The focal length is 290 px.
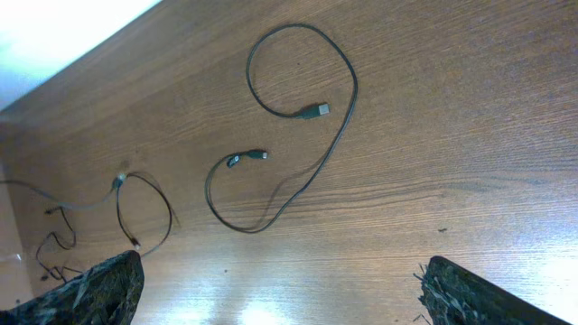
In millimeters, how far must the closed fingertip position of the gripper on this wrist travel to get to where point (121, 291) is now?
48

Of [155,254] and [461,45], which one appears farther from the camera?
[155,254]

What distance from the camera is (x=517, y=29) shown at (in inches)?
12.15

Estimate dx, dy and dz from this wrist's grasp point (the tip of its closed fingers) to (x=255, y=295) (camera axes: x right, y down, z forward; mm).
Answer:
(-53, 194, 404)

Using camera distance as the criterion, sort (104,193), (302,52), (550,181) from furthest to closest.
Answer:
(104,193) → (302,52) → (550,181)

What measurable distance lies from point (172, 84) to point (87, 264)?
0.524 m

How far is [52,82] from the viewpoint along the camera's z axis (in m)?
0.709

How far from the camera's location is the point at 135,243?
24.70 inches

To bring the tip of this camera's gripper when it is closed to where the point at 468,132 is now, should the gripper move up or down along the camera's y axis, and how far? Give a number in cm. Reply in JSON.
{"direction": "up", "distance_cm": 6.9}

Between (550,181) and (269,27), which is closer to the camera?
(550,181)

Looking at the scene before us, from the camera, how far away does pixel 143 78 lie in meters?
0.567

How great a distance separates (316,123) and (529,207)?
0.267 m

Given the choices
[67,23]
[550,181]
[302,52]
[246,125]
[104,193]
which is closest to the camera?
[550,181]

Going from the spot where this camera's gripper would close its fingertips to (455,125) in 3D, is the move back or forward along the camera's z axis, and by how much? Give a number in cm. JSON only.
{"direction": "forward", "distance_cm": 24.8}

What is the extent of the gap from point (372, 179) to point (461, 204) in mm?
108

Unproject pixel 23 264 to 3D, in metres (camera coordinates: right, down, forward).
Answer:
(-0.782, 0.303, 0.862)

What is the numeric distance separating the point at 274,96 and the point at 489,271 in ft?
1.179

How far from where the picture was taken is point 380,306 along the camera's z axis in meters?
0.403

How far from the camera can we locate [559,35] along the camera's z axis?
295mm

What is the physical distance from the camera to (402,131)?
0.369m

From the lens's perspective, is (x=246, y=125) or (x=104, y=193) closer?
(x=246, y=125)

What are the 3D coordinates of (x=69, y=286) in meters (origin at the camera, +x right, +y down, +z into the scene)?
(-0.050, 0.029, 0.067)

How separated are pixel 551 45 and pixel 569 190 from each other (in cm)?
15.1

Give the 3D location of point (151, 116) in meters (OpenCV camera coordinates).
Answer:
(-0.262, -0.087, 0.567)

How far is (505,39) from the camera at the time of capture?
0.314 m

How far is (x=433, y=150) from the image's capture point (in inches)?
13.98

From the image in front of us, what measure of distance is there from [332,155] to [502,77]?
213 mm
